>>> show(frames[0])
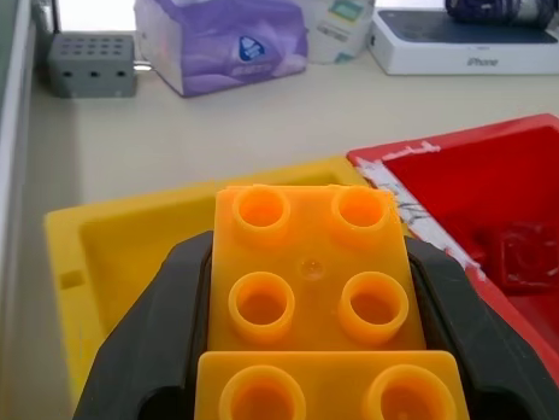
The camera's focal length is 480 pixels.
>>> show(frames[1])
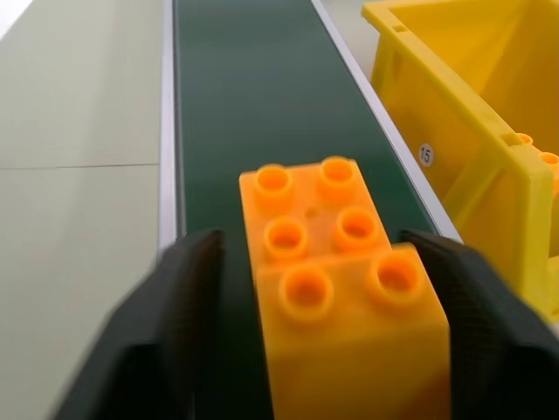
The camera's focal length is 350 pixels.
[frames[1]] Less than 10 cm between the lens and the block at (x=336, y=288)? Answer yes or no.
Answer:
yes
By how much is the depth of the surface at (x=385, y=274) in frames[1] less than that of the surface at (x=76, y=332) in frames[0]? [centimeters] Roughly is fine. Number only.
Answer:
6
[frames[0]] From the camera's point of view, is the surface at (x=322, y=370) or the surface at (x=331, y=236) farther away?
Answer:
surface at (x=331, y=236)
